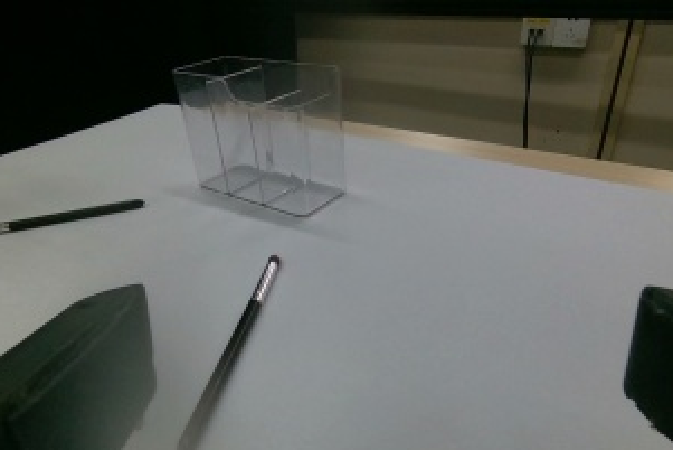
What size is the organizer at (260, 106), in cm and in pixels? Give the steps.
True size: about 12.4 cm
Opposite edges: (255, 59), (264, 204)
Size in pixels = sqrt((264 - 255)^2 + (204 - 59)^2) = 145 px
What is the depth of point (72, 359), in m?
0.065
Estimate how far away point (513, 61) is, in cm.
139.5
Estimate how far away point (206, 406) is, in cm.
22.1
